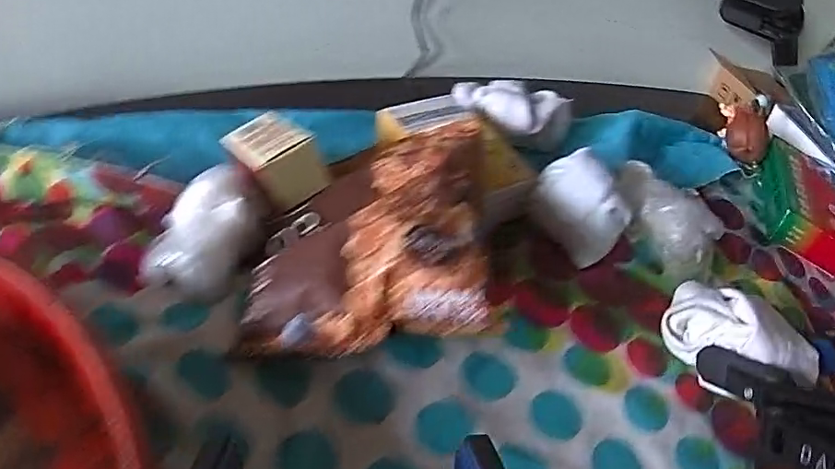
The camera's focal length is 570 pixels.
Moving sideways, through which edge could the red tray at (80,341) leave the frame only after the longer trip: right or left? right
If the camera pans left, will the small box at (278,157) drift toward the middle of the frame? yes
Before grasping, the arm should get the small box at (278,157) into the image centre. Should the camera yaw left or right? left
